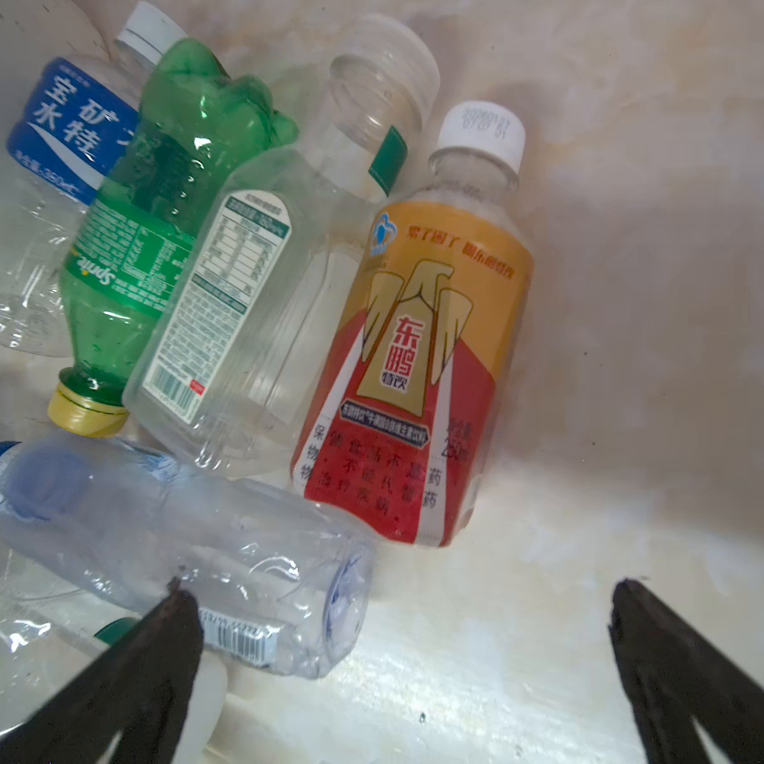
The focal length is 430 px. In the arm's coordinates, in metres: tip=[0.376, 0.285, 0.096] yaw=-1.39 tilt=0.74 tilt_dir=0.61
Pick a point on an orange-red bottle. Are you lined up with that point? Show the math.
Orange-red bottle: pixel (426, 345)
Spot straight below the gripper: (469, 539)
Gap right in the image ≈ 0.002 m
Gap up in the image ≈ 0.060 m
Image right, in the arm's axes = (cos(yaw), sin(yaw)) = (cos(-1.39), sin(-1.39)) = (0.180, -0.984)
Image up, in the arm's axes = (-sin(yaw), cos(yaw)) = (0.984, 0.180)
Move = gap right × image right + gap up × image up = 0.002 × (0.180, -0.984) + 0.060 × (0.984, 0.180) = (0.059, 0.009) m
Goal = tip + move = (0.376, 0.285) + (0.059, 0.009) = (0.435, 0.294) m
Distance to move = √(0.059² + 0.009²) = 0.060 m
Lined up (within 0.02 m)? 0.060 ≥ 0.02, so no
